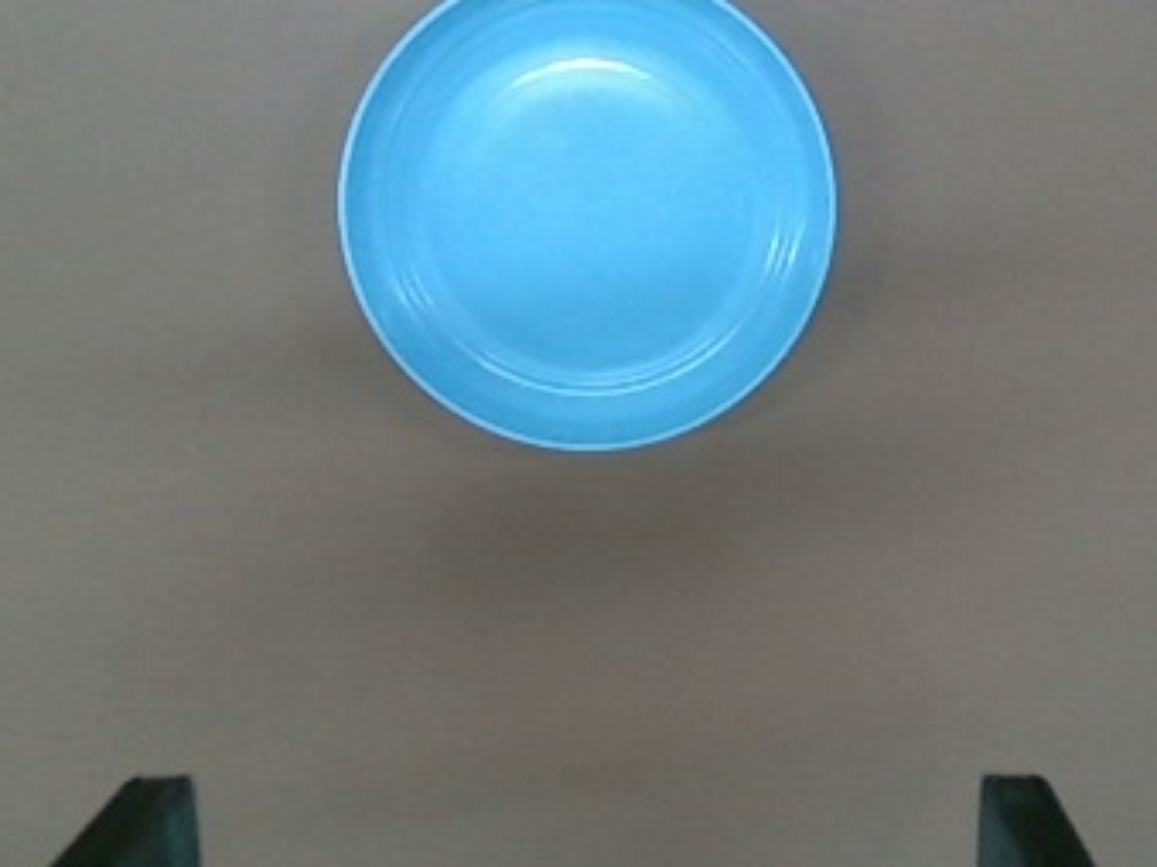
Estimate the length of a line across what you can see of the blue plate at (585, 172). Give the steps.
Actual size: about 19.6 cm
Edges: (343, 204), (834, 204)
Size in the image = 834 - 343 = 491 px
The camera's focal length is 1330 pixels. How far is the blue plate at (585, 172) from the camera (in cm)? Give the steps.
Distance from the camera = focal length * actual size / size in the image = 1330 * 19.6 / 491 = 53.1 cm
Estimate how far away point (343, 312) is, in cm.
55.6
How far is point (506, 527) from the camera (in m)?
0.578
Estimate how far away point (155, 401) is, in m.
0.559
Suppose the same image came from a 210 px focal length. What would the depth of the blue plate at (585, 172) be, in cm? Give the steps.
Distance from the camera = focal length * actual size / size in the image = 210 * 19.6 / 491 = 8.4 cm
